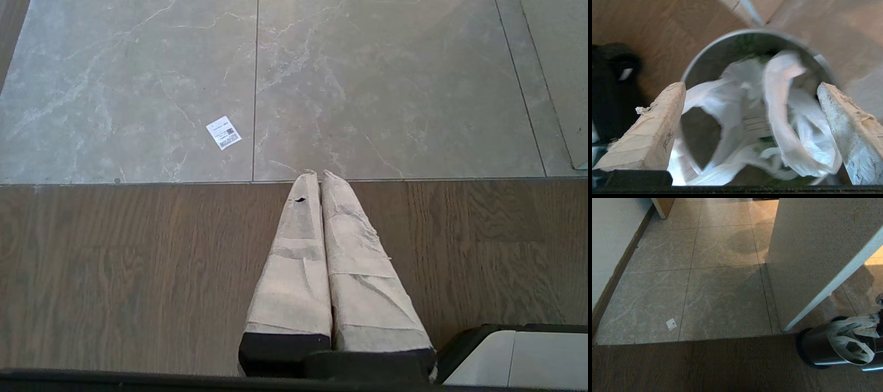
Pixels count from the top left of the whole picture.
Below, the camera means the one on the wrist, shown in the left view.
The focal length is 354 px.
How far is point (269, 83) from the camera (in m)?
0.835
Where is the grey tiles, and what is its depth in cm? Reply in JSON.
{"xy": [126, 87], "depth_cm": 83.5}
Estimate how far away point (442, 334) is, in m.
0.640
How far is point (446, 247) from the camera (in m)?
0.694
